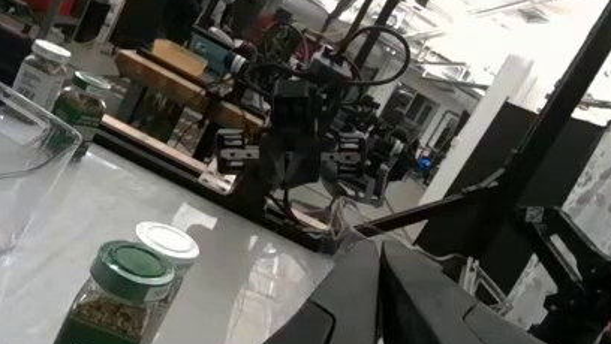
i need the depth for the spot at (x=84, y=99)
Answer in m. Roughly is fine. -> 0.58 meters
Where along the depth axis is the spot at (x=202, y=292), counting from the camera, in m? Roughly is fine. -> 0.51 meters
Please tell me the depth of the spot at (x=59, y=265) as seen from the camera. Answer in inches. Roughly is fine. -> 17 inches
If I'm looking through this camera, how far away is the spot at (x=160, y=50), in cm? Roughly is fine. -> 204 centimeters
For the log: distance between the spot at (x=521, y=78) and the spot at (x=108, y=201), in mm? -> 3977 millimeters
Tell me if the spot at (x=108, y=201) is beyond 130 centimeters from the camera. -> no
